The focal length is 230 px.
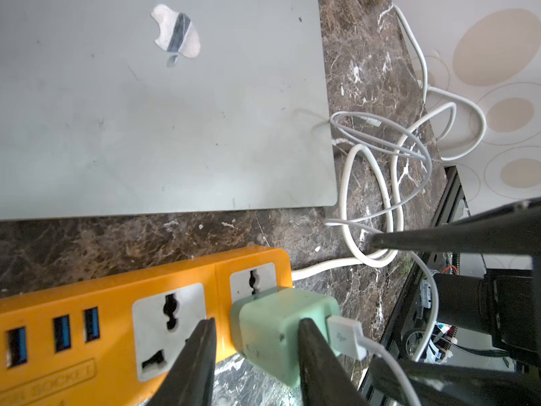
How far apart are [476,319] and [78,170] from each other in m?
0.42

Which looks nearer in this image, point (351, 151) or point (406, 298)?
point (351, 151)

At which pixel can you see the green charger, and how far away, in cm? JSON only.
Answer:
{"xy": [269, 333], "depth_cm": 9.7}

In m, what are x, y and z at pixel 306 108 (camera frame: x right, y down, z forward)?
(0.033, -0.083, 0.214)

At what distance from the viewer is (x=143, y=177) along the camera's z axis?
120mm

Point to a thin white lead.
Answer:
[385,355]

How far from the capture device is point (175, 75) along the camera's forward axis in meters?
0.14

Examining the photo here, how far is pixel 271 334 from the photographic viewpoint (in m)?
0.10

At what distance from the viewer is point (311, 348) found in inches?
3.04

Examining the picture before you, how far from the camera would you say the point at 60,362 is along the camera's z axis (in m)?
0.08

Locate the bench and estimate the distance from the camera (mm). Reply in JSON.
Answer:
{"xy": [73, 235], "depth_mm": 109}

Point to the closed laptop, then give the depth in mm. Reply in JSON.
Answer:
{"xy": [108, 122], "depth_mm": 112}

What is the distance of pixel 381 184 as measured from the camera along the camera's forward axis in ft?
1.01

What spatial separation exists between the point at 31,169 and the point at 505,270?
436 millimetres

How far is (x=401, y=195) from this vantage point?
0.35m

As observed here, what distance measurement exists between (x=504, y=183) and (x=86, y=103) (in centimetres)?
69.3

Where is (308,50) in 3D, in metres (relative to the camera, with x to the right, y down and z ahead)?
(0.036, -0.138, 0.224)

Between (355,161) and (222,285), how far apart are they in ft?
0.73

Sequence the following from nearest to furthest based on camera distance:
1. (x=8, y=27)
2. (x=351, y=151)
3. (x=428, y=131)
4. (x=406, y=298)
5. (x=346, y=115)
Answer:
(x=8, y=27), (x=351, y=151), (x=346, y=115), (x=406, y=298), (x=428, y=131)

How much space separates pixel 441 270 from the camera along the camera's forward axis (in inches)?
14.40

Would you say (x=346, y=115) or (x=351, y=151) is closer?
(x=351, y=151)

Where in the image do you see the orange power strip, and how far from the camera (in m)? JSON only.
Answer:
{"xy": [73, 315], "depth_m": 0.084}
